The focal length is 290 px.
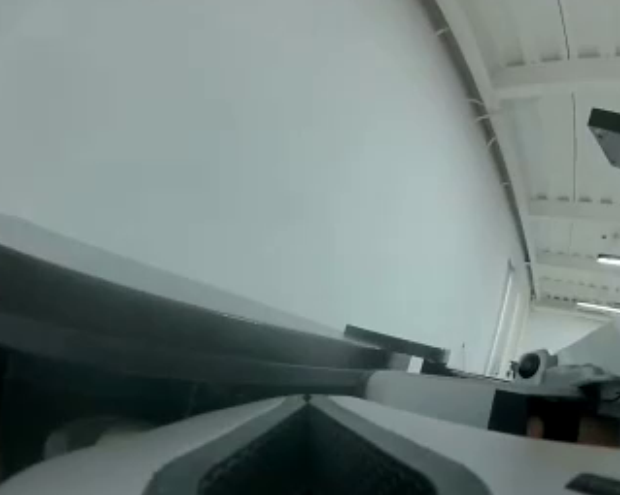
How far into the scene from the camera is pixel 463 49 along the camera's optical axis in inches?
52.34

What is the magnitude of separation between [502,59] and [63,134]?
2179mm

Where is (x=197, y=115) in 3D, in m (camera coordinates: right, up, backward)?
(-0.221, 0.260, -0.528)

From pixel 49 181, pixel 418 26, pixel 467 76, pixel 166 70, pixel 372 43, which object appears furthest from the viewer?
pixel 467 76

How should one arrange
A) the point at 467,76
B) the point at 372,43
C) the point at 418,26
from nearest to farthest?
the point at 372,43 → the point at 418,26 → the point at 467,76

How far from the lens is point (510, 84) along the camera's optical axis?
1460 millimetres

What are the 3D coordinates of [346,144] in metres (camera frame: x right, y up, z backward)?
(0.109, 0.307, -0.841)

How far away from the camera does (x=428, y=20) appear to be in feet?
3.92

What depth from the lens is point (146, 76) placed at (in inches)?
17.70

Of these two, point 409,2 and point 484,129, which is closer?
point 409,2

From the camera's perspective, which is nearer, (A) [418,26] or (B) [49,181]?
(B) [49,181]

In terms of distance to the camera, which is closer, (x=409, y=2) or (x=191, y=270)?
(x=191, y=270)

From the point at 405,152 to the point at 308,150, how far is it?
52.0 cm

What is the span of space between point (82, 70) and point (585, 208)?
343.3 centimetres

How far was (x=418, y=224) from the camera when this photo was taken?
1190mm

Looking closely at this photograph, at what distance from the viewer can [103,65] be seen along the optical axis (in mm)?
394

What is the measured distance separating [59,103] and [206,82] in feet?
0.92

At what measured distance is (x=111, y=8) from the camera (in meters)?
0.38

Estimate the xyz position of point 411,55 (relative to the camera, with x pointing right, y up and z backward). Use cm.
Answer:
(42.7, 82.1, -108.4)

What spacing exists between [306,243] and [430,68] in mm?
1108

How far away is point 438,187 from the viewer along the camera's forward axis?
4.284ft

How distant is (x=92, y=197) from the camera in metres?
0.41

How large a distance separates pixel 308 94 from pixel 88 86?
0.51 meters
